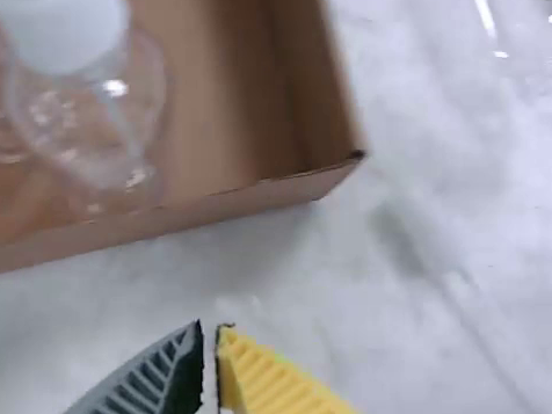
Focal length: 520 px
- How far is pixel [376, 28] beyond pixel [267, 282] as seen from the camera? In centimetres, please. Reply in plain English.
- With pixel [267, 282] set to zero depth, pixel [376, 28] sits at 3.7 centimeters.
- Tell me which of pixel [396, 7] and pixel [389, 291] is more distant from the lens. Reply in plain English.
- Between pixel [396, 7] and pixel [389, 291], the greater distance from the camera belongs to pixel [396, 7].
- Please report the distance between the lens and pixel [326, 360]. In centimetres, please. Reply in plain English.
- The camera sees pixel [326, 360] at a depth of 22.8 centimeters.
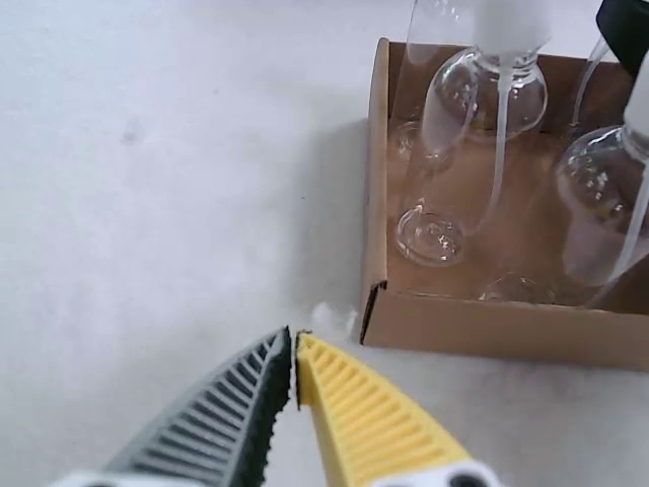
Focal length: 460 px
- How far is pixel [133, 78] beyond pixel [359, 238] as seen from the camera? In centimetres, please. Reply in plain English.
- With pixel [359, 238] set to zero depth, pixel [133, 78] sits at 7.2 centimeters.
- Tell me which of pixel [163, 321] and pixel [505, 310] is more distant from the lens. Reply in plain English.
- Between pixel [163, 321] and pixel [505, 310], the greater distance from the camera belongs to pixel [163, 321].
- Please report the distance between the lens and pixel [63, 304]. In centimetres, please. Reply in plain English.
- The camera sees pixel [63, 304] at a depth of 25.3 centimeters.
